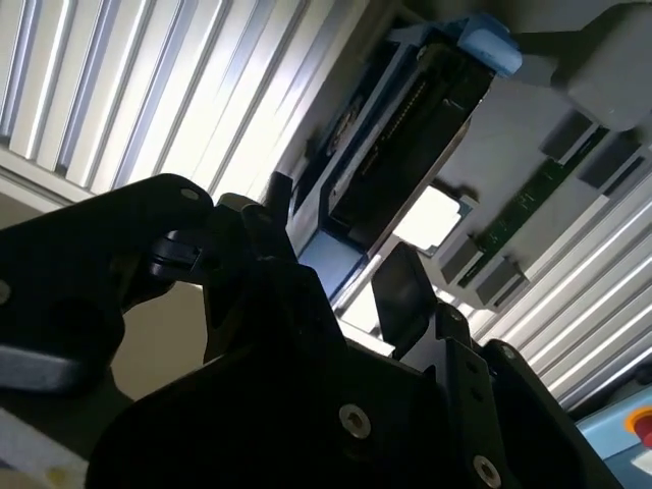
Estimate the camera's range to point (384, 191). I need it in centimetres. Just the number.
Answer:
13.1
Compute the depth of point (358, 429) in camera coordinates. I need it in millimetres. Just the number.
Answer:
64
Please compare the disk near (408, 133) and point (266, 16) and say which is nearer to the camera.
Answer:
disk near (408, 133)
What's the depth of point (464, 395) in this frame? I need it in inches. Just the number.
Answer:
3.2
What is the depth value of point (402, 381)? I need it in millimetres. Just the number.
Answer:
83
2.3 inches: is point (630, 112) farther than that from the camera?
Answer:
Yes
